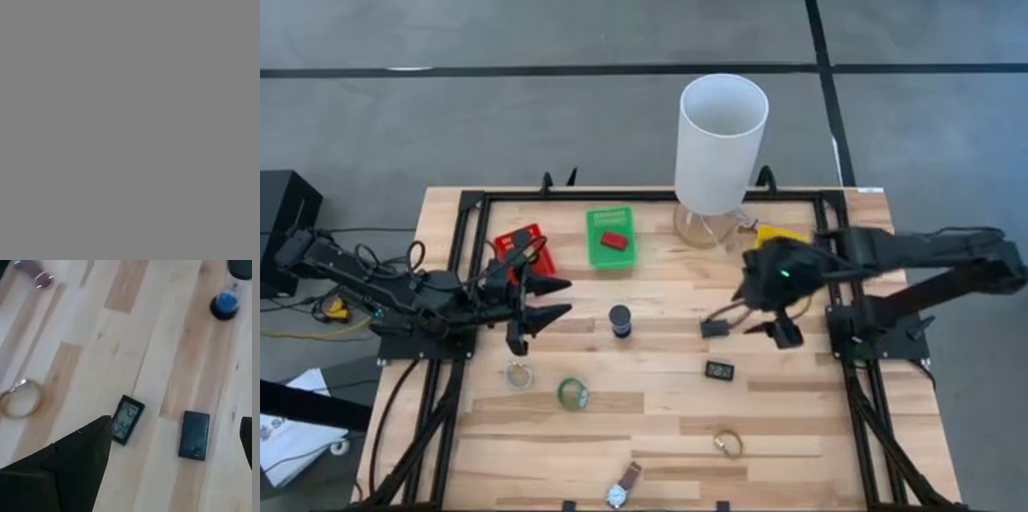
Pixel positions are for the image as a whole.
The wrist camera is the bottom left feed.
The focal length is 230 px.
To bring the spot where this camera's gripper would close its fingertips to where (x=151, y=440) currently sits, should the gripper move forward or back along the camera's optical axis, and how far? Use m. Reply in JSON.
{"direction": "forward", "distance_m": 0.207}

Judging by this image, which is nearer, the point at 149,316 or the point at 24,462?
the point at 24,462

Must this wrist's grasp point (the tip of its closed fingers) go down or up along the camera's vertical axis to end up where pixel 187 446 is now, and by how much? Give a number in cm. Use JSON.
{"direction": "down", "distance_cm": 6.1}

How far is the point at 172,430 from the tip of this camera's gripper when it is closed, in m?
0.216

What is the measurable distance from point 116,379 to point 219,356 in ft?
0.524

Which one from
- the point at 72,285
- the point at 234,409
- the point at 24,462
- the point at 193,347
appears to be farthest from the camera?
the point at 72,285

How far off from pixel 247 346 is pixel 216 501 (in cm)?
22.9

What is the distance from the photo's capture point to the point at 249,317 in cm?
34.2

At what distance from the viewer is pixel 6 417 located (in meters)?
0.349

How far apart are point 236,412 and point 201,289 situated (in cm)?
20.9

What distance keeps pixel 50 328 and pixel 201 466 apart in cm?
30.9

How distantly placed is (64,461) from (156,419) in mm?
262

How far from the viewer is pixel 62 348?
367 mm

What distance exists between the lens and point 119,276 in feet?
1.279

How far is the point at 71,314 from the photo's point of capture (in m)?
0.381

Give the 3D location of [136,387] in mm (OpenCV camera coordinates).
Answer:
(17, 2, 336)

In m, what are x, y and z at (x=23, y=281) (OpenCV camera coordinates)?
(-0.171, -0.175, 0.408)

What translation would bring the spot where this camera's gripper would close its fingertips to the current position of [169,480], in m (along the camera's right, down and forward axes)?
(0.033, 0.107, 0.191)

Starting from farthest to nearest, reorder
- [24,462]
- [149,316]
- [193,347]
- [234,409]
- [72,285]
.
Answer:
[72,285] → [149,316] → [193,347] → [234,409] → [24,462]

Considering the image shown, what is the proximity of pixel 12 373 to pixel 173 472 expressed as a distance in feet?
0.912

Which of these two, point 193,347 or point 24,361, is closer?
point 193,347

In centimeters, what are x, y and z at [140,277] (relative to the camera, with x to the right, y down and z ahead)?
(2.5, -18.4, 38.5)

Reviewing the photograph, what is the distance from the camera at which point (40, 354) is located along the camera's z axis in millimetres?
369

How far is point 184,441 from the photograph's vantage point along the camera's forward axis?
0.293 meters

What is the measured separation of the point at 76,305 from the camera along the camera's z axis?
1.260 ft

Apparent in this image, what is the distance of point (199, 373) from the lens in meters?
0.330

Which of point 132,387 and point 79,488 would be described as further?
point 132,387
